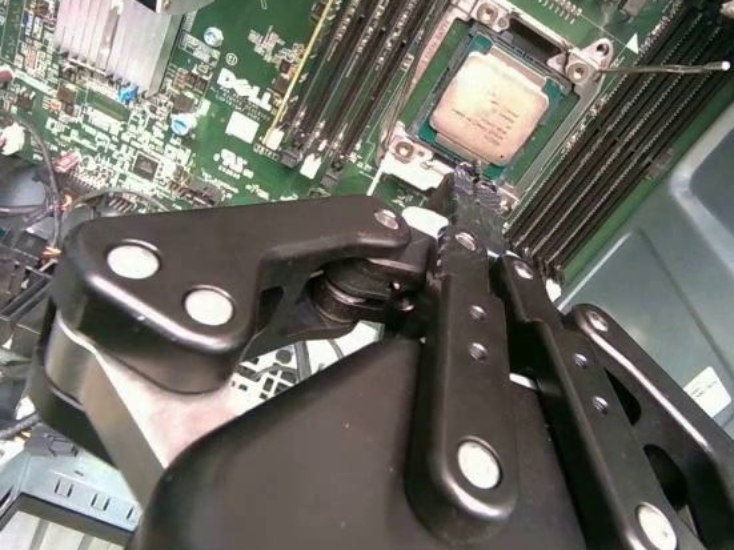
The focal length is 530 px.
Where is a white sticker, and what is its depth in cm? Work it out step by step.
Position in the image: (706, 388)
Opposite edges: (697, 377), (724, 408)
Size in the image = √((724 - 697)² + (408 - 377)²) = 41 px
Real size ≈ 1.4 cm
Distance = focal length · real size / size in the image = 530 · 1.4 / 41 = 18.1 cm
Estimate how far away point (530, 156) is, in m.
0.251
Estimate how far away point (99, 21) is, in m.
0.221
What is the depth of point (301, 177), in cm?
26.3
